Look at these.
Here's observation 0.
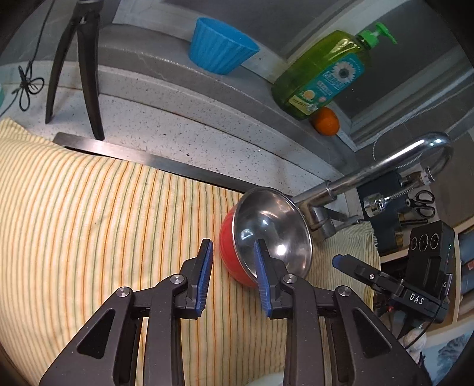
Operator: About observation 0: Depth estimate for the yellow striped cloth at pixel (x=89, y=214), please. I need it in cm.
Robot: 13.1
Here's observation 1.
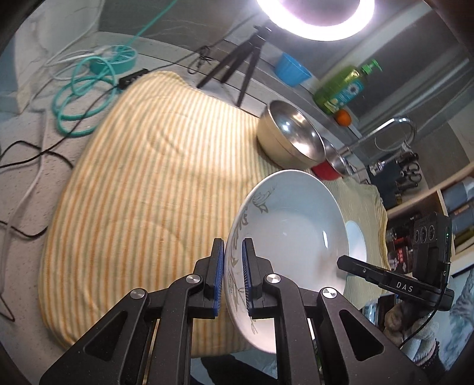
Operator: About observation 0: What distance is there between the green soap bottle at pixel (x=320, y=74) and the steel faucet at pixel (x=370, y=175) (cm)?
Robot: 17.9
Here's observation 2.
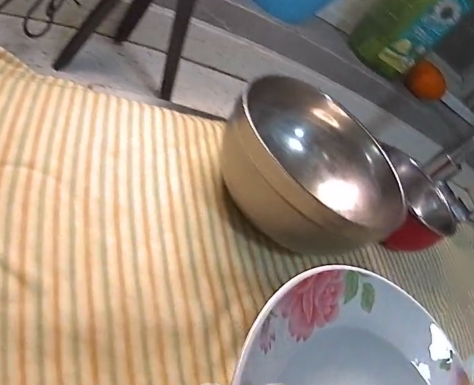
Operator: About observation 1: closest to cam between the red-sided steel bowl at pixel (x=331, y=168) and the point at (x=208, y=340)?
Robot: point at (x=208, y=340)
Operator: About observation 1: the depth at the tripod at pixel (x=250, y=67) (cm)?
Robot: 31.7
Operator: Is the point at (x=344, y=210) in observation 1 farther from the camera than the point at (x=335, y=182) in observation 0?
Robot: Yes.
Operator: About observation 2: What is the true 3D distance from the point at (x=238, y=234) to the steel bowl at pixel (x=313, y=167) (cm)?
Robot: 9.0
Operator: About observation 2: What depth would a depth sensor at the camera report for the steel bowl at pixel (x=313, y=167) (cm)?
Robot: 32.8
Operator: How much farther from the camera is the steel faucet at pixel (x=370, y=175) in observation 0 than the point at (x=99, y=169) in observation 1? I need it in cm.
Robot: 3.3
